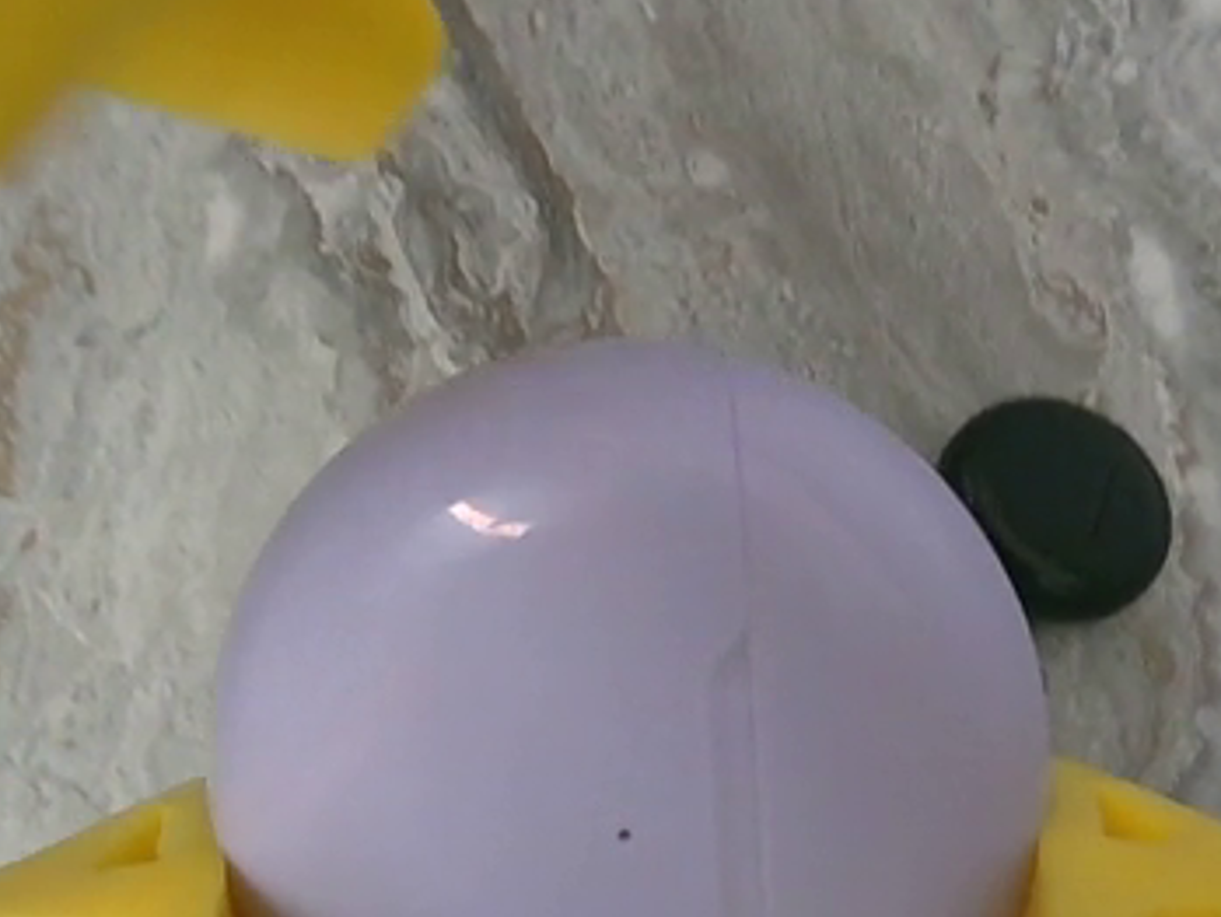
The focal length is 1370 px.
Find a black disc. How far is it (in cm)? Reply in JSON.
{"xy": [1072, 502], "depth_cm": 27.8}
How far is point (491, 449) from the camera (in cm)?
7.8
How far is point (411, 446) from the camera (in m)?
0.082
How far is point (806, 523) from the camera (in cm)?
7.6
